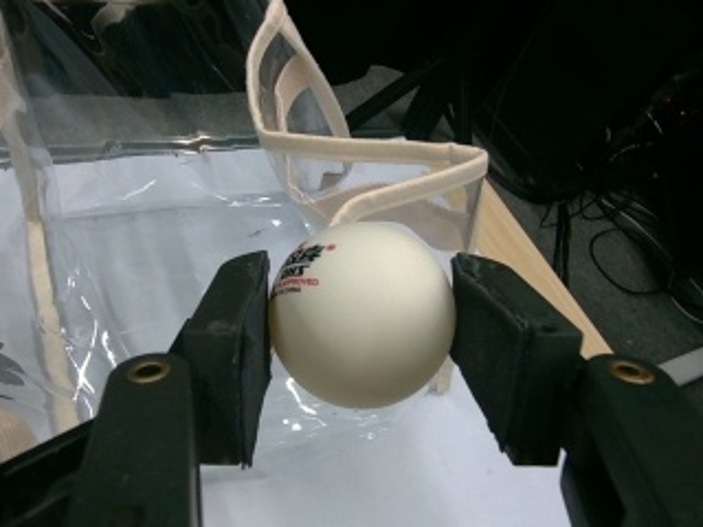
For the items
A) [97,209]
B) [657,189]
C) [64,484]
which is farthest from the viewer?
[657,189]

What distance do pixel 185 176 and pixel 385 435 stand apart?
25.8 centimetres

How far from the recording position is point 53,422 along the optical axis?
0.262 metres

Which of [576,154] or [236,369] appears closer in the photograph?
[236,369]

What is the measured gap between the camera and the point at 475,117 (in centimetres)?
154.4

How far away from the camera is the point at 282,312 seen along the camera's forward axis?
3.57 inches

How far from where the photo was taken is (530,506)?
1.078 ft

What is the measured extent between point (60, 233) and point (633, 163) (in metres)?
1.869

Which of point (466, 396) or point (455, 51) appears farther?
point (455, 51)

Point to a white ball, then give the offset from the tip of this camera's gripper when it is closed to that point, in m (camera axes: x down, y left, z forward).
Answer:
(361, 315), offset (0.003, 0.000, -0.028)

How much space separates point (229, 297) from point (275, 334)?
0.015 meters

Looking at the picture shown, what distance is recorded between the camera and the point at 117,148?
375 mm

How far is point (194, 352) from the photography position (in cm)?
7.0

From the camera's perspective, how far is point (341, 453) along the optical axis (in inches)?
12.07

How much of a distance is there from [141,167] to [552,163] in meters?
1.413

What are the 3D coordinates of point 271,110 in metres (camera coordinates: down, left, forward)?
(-0.082, 0.043, 0.253)

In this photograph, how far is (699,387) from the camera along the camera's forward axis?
1.364 m

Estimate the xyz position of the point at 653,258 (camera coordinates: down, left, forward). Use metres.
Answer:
(-0.018, -0.989, 1.624)
